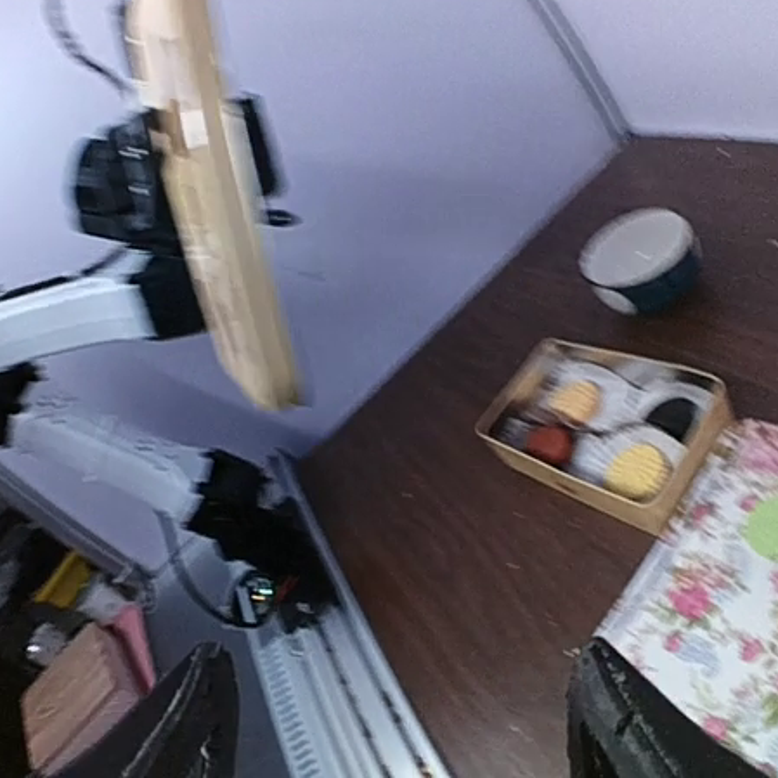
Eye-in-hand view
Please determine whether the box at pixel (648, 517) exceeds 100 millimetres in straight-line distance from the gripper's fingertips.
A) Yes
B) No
A) Yes

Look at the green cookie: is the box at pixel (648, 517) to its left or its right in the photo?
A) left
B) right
A) left

